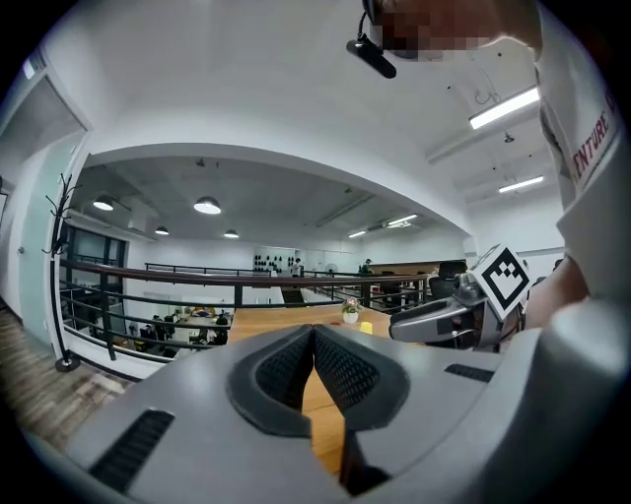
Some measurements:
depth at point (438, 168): 2.59m
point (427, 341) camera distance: 0.14m
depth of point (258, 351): 0.06m
